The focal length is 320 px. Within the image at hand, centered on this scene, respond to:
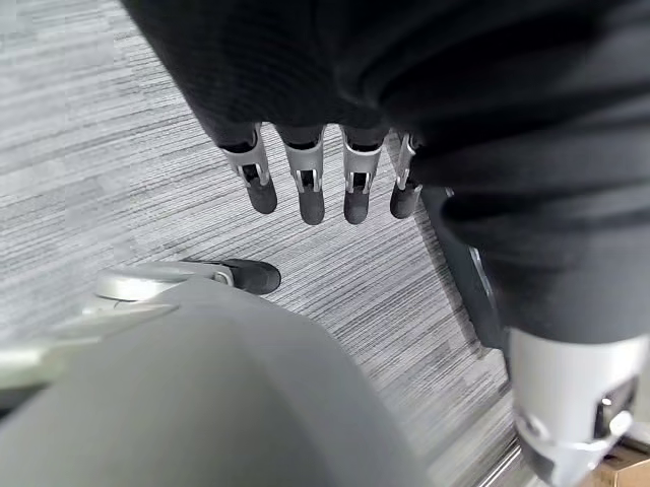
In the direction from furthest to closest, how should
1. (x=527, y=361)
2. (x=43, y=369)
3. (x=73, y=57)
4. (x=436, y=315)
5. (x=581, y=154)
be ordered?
(x=436, y=315), (x=73, y=57), (x=43, y=369), (x=527, y=361), (x=581, y=154)

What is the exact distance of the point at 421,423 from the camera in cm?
64.0

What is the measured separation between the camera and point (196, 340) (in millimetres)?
143

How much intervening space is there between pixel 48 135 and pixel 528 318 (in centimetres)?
60.1

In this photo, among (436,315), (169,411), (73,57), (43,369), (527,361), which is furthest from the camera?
(436,315)

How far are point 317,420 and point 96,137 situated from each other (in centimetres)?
53.2

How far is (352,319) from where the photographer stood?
1.949ft

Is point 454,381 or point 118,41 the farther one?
point 454,381

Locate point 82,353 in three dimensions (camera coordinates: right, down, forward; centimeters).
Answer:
(-10.7, 4.0, 13.7)

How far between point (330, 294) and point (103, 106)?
0.45 metres

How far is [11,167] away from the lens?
1.391 ft

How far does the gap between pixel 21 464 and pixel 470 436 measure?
0.78 m

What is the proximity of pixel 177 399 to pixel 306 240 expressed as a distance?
0.46 meters

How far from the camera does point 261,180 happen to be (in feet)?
0.47

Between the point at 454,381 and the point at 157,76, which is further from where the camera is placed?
the point at 454,381

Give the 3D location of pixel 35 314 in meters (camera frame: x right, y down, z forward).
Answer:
(-0.404, 0.071, 0.432)

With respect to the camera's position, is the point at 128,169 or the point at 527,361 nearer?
the point at 527,361

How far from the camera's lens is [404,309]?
63.4 cm

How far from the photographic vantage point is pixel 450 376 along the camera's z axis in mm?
668

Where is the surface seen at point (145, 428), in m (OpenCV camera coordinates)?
(-0.060, 0.054, 0.103)

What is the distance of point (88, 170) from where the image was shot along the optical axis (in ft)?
1.49

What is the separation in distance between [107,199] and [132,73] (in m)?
0.19

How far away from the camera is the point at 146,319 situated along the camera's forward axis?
170 millimetres
